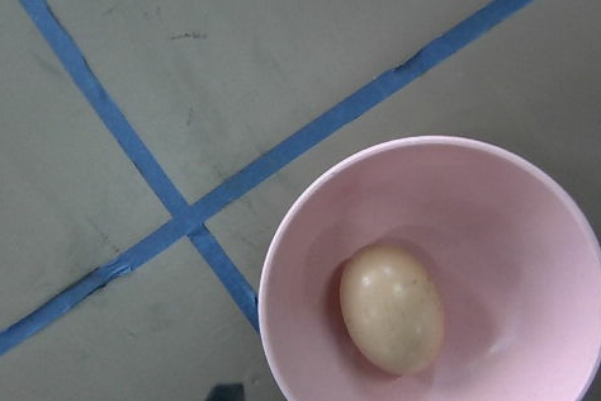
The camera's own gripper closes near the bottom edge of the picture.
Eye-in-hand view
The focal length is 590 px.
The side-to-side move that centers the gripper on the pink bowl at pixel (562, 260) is 6.3 centimetres to the right.
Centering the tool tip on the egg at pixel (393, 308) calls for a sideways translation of 0.5 centimetres to the left.
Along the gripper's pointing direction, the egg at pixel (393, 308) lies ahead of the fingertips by 8.6 centimetres.
